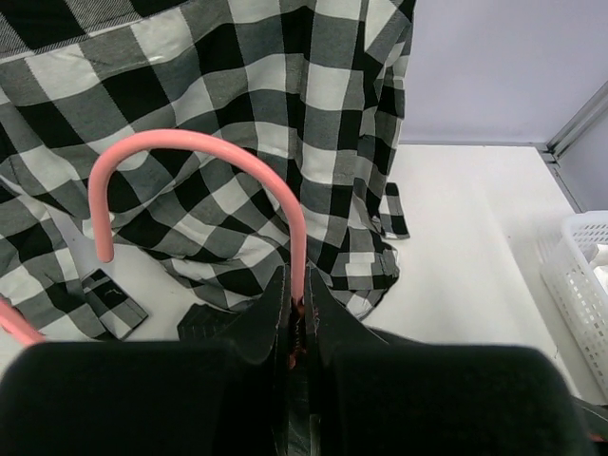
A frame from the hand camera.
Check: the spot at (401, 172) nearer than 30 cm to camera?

Nope

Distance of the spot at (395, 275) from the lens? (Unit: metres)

0.530

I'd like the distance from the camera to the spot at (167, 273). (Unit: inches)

19.1

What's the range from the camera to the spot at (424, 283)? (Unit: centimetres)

55.0

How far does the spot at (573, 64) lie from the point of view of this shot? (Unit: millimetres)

628

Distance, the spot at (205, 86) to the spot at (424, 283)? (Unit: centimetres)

40.0

